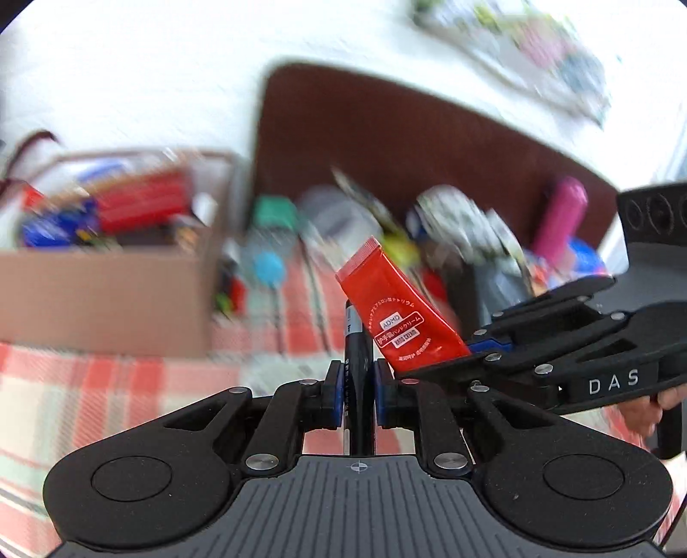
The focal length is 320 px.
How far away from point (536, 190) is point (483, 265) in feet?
0.976

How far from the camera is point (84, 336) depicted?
21.3cm

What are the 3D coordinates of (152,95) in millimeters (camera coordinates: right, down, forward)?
(-273, -262, 303)

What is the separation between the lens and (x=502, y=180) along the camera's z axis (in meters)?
0.506

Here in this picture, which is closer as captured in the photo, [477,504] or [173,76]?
[477,504]

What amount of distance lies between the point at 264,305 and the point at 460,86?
0.427 meters

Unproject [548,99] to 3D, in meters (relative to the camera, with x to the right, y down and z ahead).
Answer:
(0.345, -0.343, 0.422)

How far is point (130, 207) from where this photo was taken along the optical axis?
26.4 cm

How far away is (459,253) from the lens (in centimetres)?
42.9

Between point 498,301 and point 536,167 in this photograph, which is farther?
point 536,167

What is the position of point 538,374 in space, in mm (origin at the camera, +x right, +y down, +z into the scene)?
(71, 32, 107)

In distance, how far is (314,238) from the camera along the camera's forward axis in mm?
400

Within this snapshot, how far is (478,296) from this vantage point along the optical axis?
35.6 centimetres

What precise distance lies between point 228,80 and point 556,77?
20.19 inches

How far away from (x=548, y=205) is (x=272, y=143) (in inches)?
20.79

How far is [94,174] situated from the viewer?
0.295 m

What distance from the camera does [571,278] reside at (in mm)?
572

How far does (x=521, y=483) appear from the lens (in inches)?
1.91

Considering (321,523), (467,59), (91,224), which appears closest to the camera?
(321,523)

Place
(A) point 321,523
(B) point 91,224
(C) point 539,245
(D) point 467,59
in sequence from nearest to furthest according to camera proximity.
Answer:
(A) point 321,523
(B) point 91,224
(D) point 467,59
(C) point 539,245

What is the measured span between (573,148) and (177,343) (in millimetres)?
760

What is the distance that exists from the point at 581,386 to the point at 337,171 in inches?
16.47

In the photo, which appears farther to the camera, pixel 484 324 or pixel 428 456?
pixel 484 324
